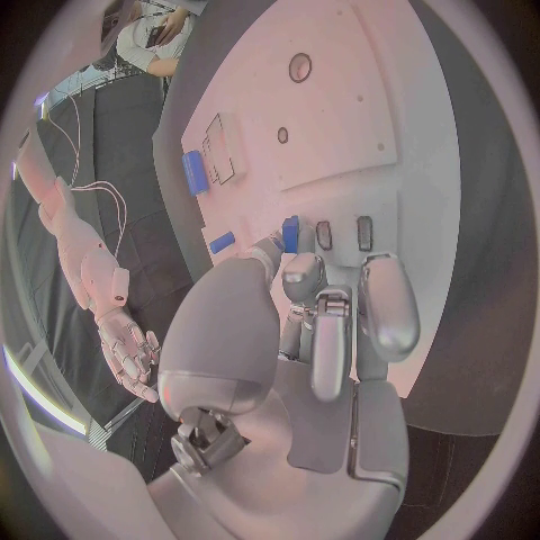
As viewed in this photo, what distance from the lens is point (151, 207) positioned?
771 mm

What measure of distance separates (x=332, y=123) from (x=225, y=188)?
172mm

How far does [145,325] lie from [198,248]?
0.88 metres

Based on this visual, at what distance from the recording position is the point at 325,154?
0.10 metres

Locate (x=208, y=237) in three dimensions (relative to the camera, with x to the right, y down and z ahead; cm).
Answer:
(-13.0, -5.8, 29.6)

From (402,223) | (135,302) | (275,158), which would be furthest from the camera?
(135,302)

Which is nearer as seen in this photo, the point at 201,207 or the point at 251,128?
the point at 251,128

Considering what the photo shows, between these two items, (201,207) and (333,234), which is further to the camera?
(201,207)

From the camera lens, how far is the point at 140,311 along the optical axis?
79.8 centimetres

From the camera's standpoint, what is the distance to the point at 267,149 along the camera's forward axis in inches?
5.42

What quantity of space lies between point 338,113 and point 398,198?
68 mm

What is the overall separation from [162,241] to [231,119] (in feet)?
3.27

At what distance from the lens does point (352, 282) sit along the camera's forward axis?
0.14 metres

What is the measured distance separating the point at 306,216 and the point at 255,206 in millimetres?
75

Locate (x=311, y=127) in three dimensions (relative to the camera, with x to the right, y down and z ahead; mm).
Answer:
(32, -95, 100)

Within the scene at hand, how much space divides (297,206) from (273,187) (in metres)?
0.03

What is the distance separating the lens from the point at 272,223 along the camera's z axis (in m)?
0.18

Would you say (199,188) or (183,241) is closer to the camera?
(199,188)

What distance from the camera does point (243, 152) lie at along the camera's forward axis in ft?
0.53

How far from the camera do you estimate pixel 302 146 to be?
113mm

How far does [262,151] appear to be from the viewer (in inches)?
5.64

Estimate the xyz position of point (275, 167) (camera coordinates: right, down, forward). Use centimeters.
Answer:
(0.3, -8.6, 14.0)

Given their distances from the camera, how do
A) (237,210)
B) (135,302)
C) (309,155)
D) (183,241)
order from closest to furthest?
(309,155)
(237,210)
(183,241)
(135,302)
